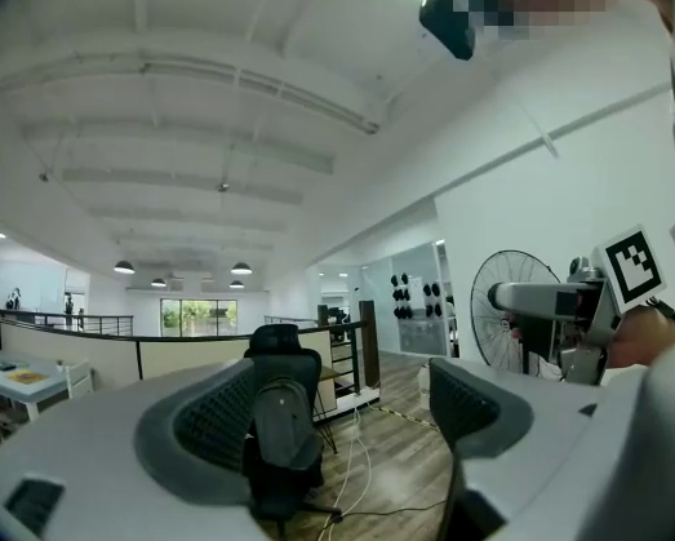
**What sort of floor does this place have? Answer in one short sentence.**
The floor has a wood-plank look.

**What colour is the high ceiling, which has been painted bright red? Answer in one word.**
White

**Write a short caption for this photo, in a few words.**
Wide-angle view of a bright office

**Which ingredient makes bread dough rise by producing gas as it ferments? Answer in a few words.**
Yeast

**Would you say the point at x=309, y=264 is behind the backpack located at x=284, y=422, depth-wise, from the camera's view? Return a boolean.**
True

